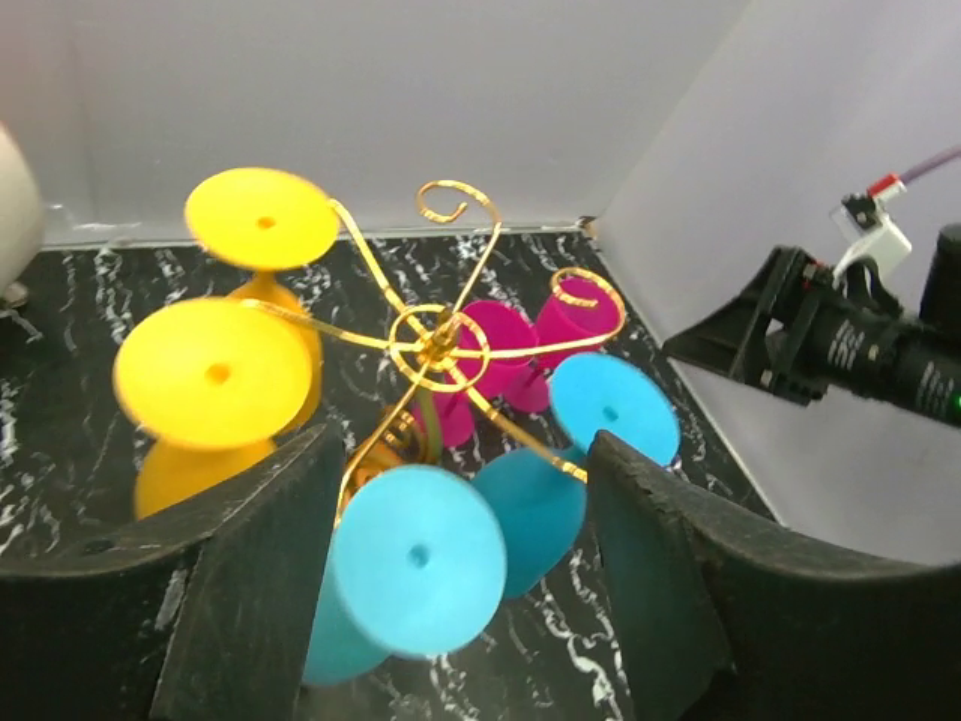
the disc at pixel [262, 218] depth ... 302 mm
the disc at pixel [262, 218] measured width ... 74 mm
